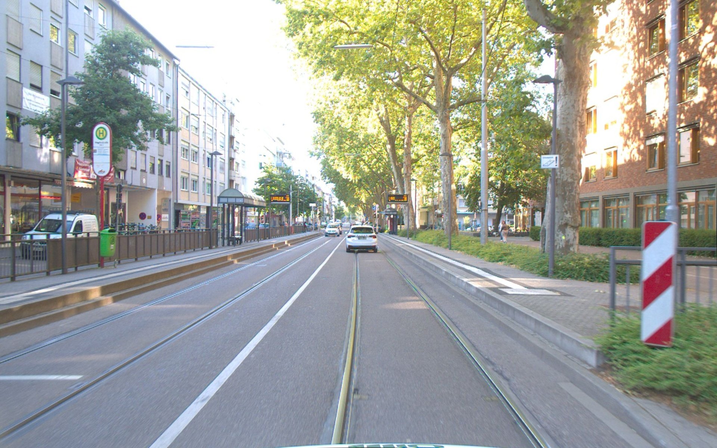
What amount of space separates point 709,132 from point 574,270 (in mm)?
18806

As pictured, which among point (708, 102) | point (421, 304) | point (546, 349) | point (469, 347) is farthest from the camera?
point (708, 102)

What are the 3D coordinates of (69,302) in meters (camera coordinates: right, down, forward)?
(-4.87, 1.29, 9.97)

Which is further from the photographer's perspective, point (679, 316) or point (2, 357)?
point (2, 357)

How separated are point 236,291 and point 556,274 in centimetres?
734

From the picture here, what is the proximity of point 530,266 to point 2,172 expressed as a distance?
890 inches

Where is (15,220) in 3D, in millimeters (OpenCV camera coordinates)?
(-17445, 7, 30166)

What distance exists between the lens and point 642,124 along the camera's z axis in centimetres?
3473

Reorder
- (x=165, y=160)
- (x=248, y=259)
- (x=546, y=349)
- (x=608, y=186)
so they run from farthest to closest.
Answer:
(x=165, y=160), (x=608, y=186), (x=248, y=259), (x=546, y=349)

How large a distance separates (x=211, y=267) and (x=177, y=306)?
783cm

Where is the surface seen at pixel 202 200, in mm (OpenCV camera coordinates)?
(-16933, -1958, 63273)

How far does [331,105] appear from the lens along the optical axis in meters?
60.0

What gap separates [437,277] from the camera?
1585cm

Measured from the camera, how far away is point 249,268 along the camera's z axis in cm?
2040

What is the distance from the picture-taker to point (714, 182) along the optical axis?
2780 cm

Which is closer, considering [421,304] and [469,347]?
[469,347]

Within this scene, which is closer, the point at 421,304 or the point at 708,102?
the point at 421,304

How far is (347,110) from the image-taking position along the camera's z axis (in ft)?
190

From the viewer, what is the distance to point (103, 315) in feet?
32.5

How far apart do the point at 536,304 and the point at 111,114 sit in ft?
84.1

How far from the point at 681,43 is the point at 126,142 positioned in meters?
25.6

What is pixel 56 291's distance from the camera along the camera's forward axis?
1055cm

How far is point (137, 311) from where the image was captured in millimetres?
10442
